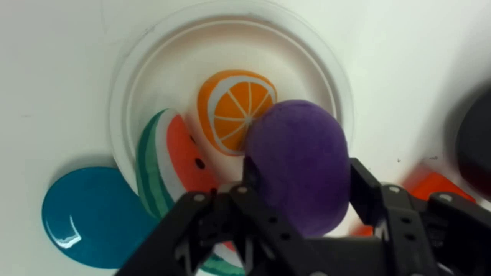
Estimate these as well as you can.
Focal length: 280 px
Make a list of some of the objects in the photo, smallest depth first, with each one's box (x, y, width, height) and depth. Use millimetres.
watermelon slice toy: [136, 108, 108, 168]; 170 mm
white plate: [109, 0, 244, 193]; 198 mm
orange slice toy: [197, 70, 80, 86]; 199 mm
black round object: [456, 89, 35, 108]; 207 mm
blue round object: [42, 167, 116, 102]; 234 mm

